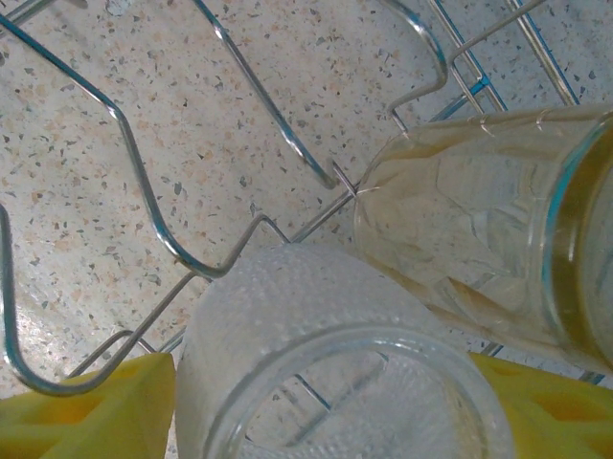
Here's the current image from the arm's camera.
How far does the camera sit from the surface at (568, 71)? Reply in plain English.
The depth is 182 mm.
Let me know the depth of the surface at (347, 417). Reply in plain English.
77 mm or so.
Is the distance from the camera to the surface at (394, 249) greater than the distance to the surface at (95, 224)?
No
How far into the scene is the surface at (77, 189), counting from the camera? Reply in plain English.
144 mm.
